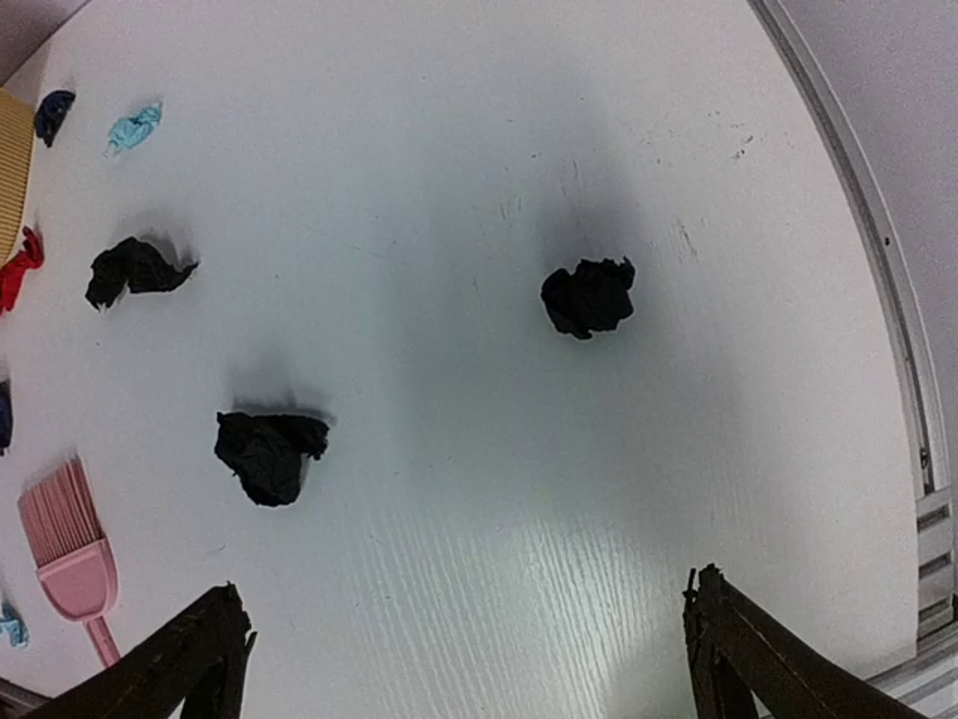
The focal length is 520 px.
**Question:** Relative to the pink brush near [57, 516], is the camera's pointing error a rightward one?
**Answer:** yes

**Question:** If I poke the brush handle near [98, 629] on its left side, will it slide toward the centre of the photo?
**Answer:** yes

